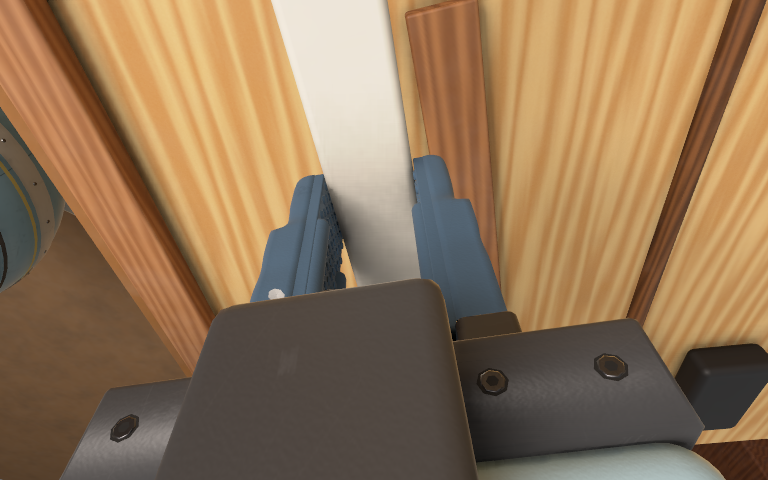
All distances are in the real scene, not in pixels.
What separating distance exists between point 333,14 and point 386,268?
9.1cm

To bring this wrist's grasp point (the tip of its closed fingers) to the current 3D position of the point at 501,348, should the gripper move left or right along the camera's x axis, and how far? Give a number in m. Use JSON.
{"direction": "right", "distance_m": 0.022}

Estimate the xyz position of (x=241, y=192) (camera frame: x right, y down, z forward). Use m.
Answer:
(-0.156, -0.052, 0.475)

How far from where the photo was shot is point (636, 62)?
400 millimetres

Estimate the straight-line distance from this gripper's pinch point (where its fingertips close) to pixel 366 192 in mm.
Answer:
10

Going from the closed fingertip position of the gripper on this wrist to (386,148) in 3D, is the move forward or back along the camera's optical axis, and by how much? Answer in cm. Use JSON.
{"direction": "back", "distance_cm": 2.0}

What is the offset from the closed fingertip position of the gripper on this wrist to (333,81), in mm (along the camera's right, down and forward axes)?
(-11, -30, -34)

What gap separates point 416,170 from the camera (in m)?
0.140

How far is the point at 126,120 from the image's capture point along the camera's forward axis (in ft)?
1.382

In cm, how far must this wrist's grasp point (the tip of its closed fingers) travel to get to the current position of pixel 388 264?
2.7

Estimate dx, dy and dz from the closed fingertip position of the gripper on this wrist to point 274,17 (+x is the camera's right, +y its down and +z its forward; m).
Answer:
(-0.090, -0.174, 0.211)

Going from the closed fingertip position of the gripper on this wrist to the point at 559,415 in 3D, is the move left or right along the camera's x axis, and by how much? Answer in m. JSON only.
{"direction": "right", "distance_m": 0.028}

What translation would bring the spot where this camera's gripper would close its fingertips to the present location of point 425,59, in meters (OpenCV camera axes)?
(0.039, -0.142, 0.218)

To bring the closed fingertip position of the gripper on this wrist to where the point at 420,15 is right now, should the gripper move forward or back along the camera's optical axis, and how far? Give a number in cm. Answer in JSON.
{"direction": "forward", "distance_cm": 19.7}

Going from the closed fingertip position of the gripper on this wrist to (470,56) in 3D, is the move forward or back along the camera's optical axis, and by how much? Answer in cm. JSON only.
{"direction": "forward", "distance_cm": 21.8}

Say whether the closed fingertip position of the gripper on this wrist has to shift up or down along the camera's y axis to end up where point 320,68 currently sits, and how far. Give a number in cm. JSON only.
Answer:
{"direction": "up", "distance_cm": 3.3}

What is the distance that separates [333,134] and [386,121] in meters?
0.017

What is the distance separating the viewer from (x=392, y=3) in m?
0.364

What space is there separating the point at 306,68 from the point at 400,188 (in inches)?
1.90

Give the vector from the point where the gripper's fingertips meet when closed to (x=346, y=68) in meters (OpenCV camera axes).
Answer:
(-0.008, -0.033, -0.036)
